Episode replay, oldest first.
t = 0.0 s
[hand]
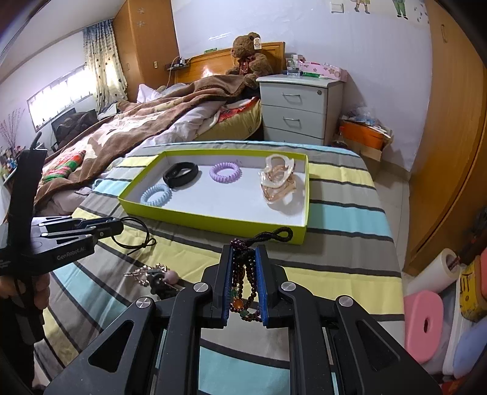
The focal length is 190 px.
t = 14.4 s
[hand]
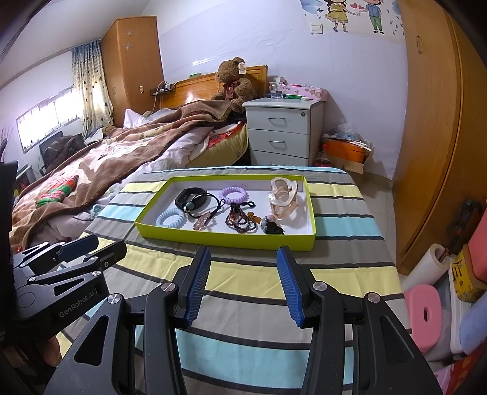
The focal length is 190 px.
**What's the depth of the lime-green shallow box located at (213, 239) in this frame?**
approximately 24.9 centimetres

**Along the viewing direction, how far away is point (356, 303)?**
approximately 6.4 centimetres

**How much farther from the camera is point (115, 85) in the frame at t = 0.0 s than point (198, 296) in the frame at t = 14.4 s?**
170.5 centimetres

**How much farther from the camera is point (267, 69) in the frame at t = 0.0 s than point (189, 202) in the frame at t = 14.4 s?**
65.7 centimetres

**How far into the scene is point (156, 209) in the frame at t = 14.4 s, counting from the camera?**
approximately 33.3 centimetres

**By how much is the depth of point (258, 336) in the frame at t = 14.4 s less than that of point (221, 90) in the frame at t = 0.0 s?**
79.6 centimetres

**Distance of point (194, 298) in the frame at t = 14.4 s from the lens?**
approximately 7.6 centimetres

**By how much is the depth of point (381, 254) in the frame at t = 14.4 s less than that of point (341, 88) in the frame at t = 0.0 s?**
67.7 centimetres

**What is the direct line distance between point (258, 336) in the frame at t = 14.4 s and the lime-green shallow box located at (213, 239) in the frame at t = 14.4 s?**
approximately 13.9 centimetres

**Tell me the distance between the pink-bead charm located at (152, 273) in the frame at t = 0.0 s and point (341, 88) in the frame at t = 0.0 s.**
approximately 128.5 centimetres

